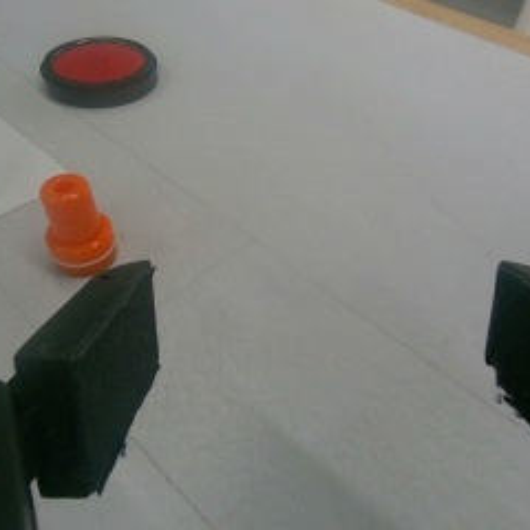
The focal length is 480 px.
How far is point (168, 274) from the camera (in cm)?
20.0
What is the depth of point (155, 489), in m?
0.14
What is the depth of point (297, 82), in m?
0.32
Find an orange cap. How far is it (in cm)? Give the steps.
Location: (80, 232)
Edge pixels: (49, 228), (106, 221)
Span in the image = √((106 − 49)² + (228 − 221)²) = 57 px
True span ≈ 2.1 cm
Distance from the camera = focal length × true span / span in the image = 480 × 2.1 / 57 = 17.7 cm
